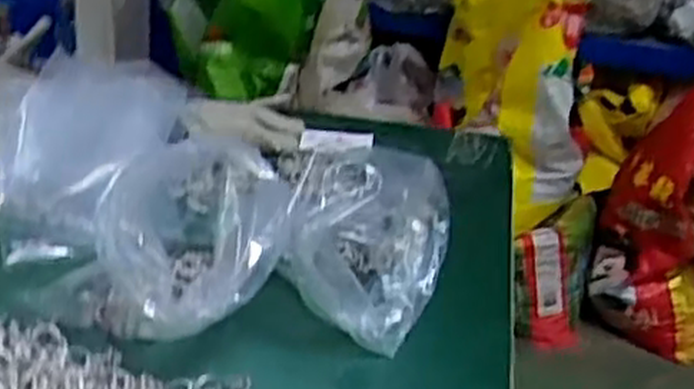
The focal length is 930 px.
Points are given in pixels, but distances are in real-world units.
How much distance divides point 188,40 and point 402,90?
480 millimetres

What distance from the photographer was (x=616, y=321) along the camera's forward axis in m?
1.91

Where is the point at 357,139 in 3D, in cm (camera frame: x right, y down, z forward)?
(1.1, -6.0, 101.7)

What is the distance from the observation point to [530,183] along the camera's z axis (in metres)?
1.76

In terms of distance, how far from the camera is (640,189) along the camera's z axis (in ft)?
5.95

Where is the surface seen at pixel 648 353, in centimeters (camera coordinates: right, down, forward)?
(60.9, 32.2, 188.9)

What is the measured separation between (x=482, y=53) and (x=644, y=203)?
1.425 feet

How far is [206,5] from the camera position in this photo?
1958 millimetres

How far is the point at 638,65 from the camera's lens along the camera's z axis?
1902 millimetres

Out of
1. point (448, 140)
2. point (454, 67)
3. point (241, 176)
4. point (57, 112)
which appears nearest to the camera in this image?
point (241, 176)

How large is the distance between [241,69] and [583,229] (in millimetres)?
772

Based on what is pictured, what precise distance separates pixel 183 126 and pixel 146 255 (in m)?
0.32

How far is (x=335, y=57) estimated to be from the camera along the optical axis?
1689mm

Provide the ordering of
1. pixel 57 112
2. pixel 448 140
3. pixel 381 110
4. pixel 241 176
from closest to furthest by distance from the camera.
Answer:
pixel 241 176, pixel 57 112, pixel 448 140, pixel 381 110

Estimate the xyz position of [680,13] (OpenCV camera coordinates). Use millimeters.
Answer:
(661, -359, 1874)

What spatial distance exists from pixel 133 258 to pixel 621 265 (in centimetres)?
143.6

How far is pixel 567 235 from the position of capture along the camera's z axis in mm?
1888

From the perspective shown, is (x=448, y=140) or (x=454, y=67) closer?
(x=448, y=140)

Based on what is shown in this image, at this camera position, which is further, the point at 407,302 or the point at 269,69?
the point at 269,69

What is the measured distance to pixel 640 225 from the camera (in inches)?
72.48

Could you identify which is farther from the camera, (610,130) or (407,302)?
(610,130)

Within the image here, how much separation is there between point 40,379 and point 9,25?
184.8 cm

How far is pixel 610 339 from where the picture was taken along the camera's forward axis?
1.92 meters
